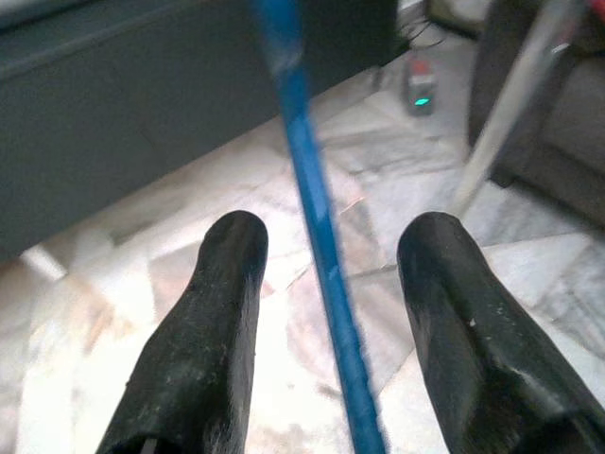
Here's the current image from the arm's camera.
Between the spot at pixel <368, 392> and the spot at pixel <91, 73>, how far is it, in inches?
It comes to 28.4 inches.
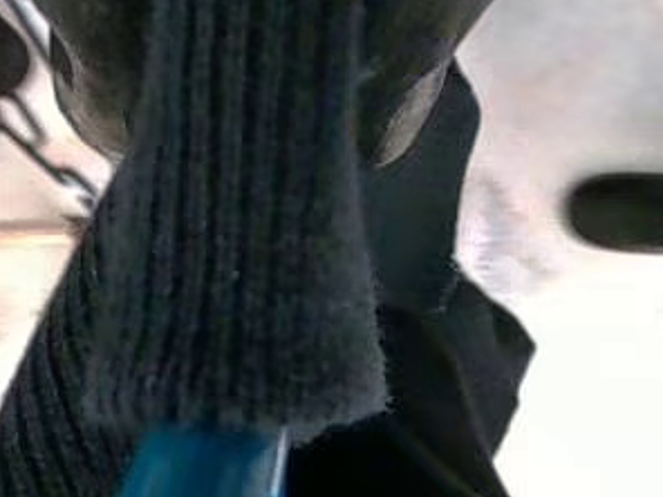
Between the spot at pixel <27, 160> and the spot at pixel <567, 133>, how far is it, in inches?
It comes to 19.8 inches.
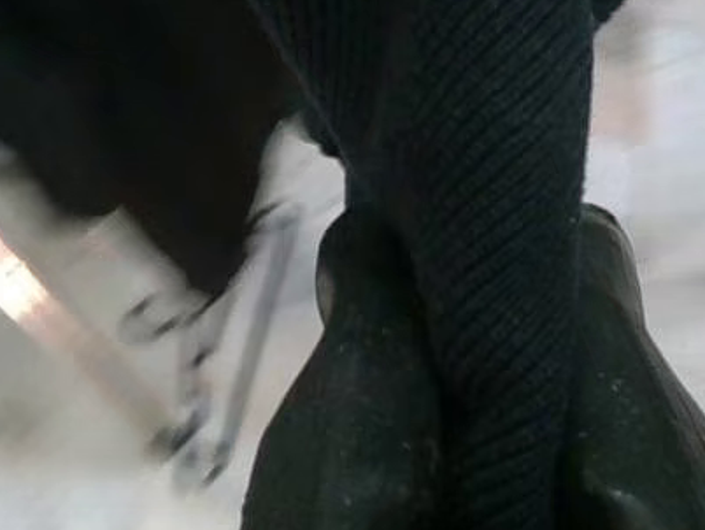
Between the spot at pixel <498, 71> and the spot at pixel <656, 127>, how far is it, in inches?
It comes to 35.5 inches.
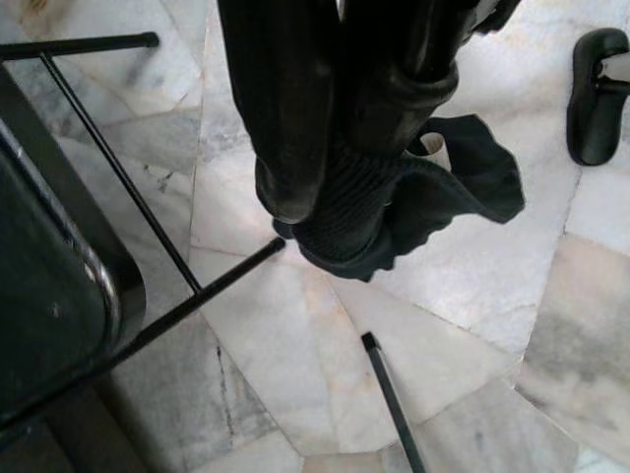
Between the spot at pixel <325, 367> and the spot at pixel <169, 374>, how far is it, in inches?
It comes to 12.5 inches.
